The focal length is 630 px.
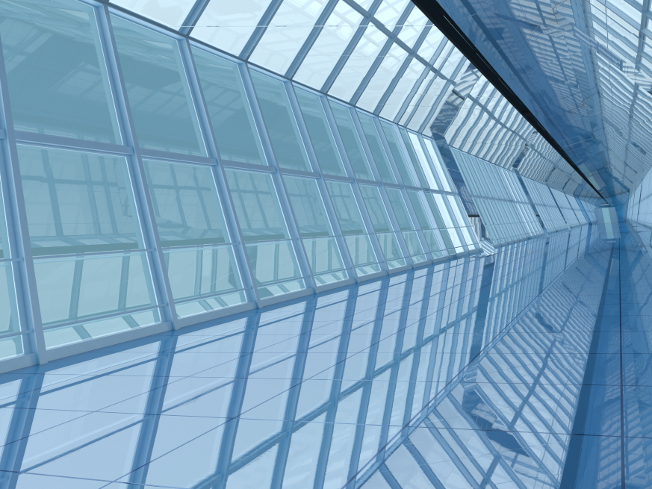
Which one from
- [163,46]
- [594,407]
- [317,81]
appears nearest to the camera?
[594,407]

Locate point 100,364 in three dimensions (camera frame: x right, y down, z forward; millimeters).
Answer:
(-1983, 994, 6176)

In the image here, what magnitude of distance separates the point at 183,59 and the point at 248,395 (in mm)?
7463

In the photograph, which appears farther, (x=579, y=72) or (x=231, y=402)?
(x=579, y=72)

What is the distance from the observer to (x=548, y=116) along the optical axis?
1689 centimetres

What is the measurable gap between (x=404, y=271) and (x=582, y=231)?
35.5 m

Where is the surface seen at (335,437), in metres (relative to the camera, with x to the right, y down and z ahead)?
(0.05, 0.89, 3.54)

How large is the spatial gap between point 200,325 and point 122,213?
1537 inches

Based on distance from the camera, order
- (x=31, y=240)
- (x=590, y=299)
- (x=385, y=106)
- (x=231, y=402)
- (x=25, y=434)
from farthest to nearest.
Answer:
(x=31, y=240)
(x=385, y=106)
(x=590, y=299)
(x=231, y=402)
(x=25, y=434)

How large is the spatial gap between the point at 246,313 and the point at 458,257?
1309 cm

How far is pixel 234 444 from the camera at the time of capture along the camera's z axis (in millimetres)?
3547

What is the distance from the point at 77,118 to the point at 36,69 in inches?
239

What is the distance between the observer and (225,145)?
40.4 meters

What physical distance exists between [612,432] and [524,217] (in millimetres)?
37258

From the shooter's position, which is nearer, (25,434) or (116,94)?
(25,434)

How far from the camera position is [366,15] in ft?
26.0

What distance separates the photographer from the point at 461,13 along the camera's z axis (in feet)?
25.4

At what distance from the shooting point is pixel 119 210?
4548 cm

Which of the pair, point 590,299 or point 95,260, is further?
point 95,260

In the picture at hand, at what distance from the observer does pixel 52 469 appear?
3.39 m

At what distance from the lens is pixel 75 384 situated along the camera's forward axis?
5.35 meters

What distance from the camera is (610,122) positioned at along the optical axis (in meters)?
20.9

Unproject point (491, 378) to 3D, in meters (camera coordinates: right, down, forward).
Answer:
(1.06, 0.81, 4.52)
